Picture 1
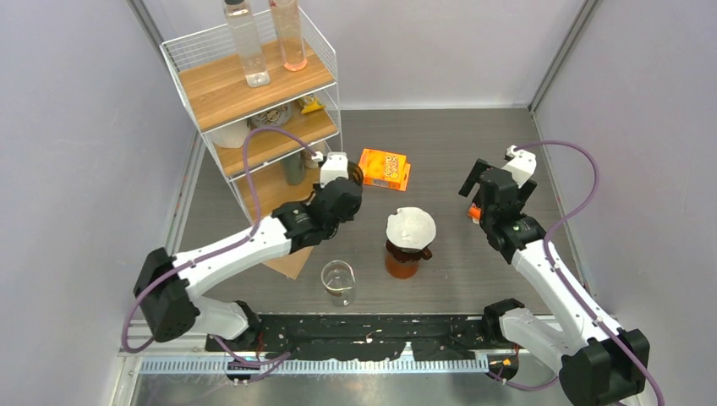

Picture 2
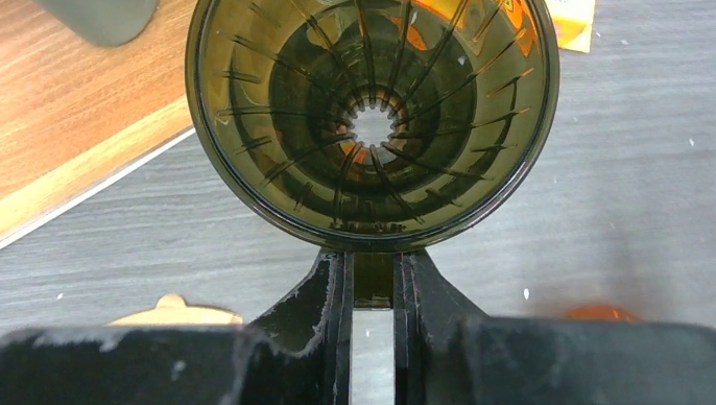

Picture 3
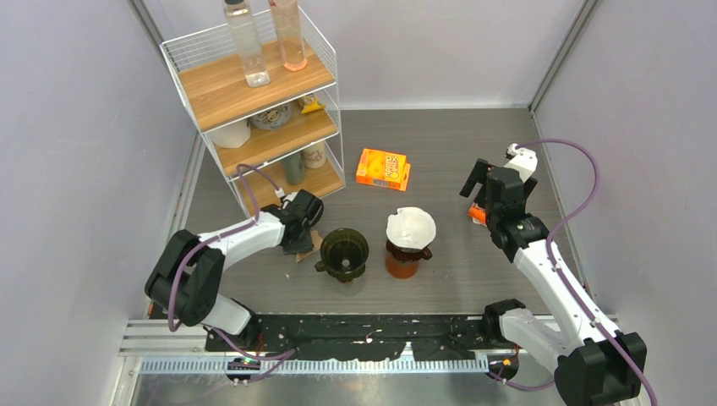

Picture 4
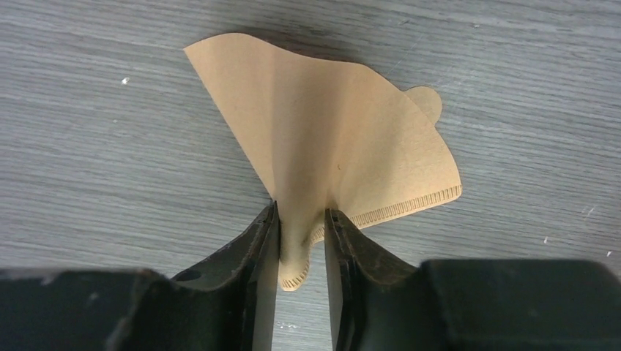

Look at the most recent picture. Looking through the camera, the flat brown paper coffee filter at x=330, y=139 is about 13 cm away.
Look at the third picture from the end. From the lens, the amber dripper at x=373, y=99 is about 19 cm away.
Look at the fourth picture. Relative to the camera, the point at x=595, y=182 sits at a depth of 14 cm.
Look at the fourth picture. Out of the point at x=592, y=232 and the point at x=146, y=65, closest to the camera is the point at x=146, y=65.
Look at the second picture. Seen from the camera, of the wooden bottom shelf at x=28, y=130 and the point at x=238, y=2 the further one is the wooden bottom shelf at x=28, y=130.
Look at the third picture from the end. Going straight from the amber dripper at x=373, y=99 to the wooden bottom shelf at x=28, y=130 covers 25 cm.
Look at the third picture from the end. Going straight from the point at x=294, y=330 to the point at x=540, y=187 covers 28 cm.
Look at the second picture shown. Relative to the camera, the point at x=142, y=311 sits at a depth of 31 cm.
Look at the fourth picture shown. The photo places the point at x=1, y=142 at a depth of 14 cm.
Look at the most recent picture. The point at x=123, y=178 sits 15 cm from the camera.
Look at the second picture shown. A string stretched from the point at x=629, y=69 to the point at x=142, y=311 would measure 39 cm.
